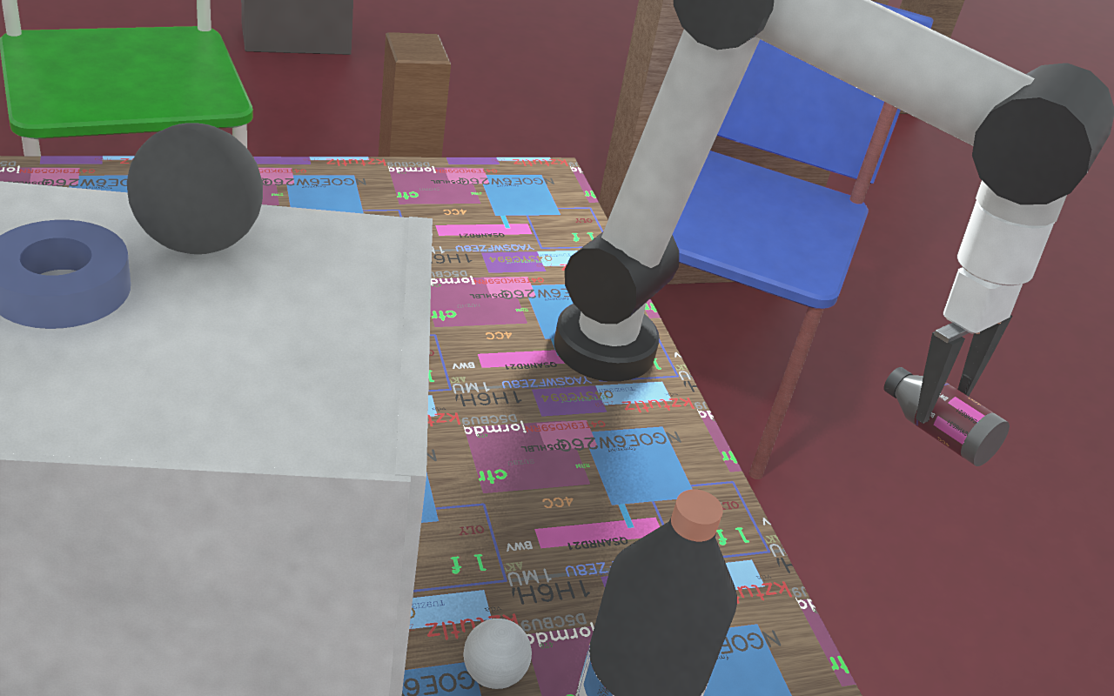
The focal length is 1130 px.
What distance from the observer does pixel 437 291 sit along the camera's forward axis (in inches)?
54.43

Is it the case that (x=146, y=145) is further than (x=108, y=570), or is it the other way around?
(x=146, y=145)

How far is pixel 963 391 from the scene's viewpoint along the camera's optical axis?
1134 mm

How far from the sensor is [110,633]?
538mm

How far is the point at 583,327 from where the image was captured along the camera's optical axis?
1.299m

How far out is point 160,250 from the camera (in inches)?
23.37

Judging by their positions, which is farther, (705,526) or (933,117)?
(933,117)

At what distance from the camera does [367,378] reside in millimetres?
538

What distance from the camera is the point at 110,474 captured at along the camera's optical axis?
0.474 metres

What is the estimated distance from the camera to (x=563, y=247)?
150.2 centimetres

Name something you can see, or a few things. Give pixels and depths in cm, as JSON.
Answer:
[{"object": "bottle", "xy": [663, 609], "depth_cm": 72.5}]

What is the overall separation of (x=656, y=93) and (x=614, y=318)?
132.0 centimetres

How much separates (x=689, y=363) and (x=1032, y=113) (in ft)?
5.496

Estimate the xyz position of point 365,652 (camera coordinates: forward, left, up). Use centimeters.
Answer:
(56.2, 9.5, -15.1)

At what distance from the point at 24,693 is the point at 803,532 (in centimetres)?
180.5

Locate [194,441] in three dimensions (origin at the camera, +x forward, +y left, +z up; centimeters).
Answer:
(48.9, 15.6, -4.0)

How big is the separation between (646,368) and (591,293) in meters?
0.123

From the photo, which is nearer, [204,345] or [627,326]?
[204,345]
